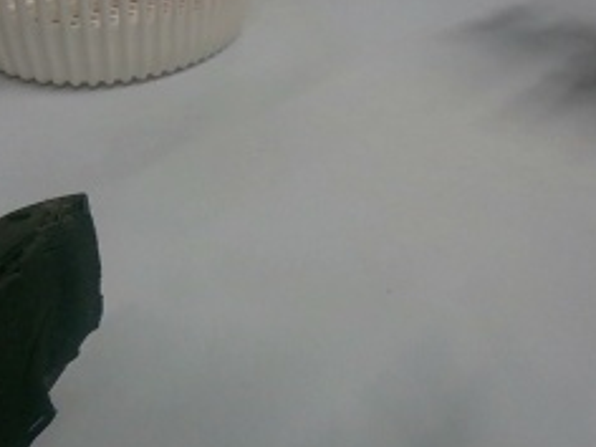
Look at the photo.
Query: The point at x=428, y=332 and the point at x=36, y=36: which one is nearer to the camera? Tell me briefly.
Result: I'd say the point at x=428, y=332.
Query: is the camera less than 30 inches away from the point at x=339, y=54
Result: Yes
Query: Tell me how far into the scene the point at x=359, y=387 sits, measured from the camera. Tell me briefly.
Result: I'd estimate 6.5 inches.
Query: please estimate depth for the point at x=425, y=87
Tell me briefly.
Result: Estimated at 11.6 inches.
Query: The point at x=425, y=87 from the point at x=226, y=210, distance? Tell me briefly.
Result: Roughly 5.8 inches in a straight line.
